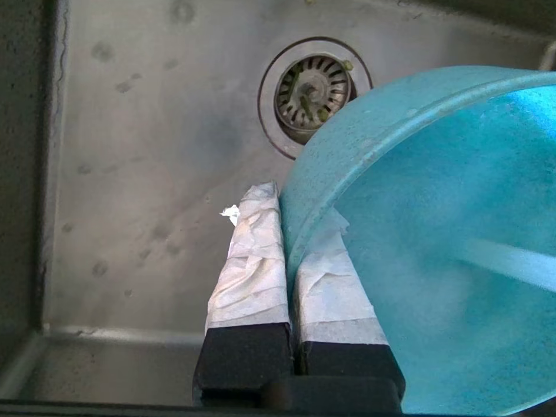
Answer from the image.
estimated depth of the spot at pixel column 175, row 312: 40 cm
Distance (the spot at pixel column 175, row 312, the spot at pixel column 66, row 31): 28 cm
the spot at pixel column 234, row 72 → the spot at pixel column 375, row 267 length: 24 cm
